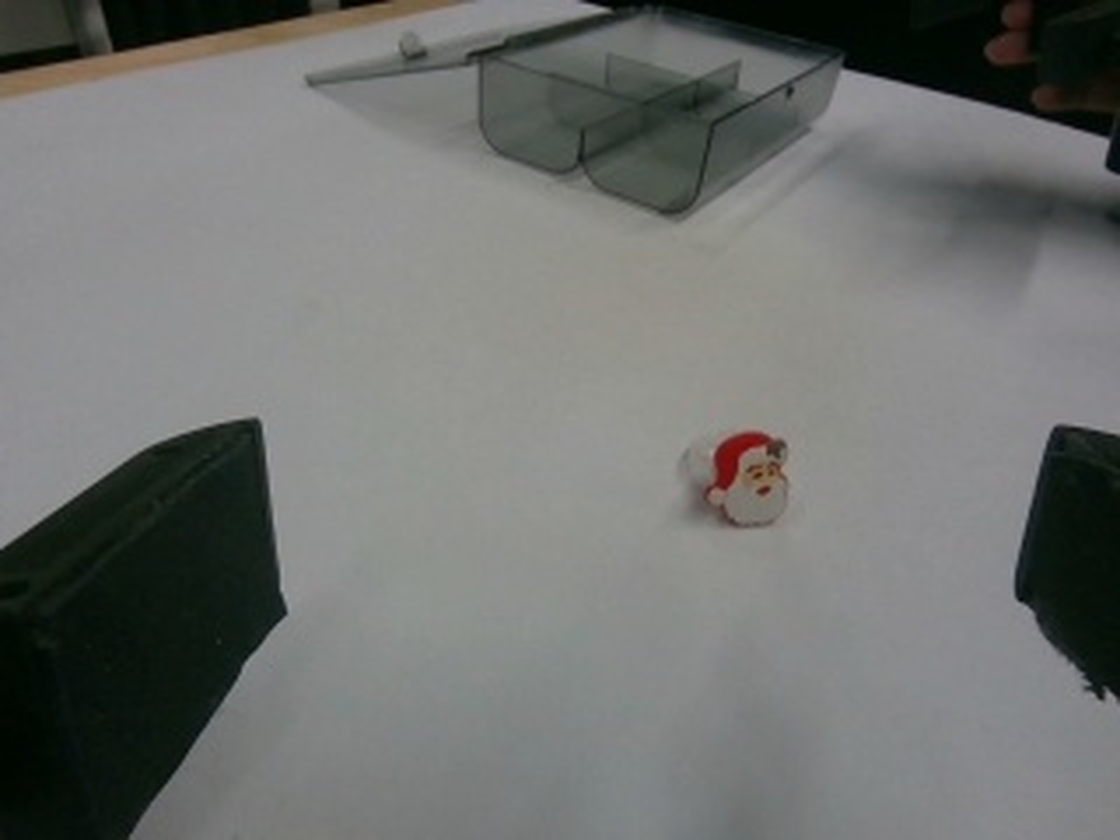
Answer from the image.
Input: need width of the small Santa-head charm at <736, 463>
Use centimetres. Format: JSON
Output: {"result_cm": 2.6}
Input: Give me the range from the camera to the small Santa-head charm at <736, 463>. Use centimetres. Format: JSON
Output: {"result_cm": 19.4}
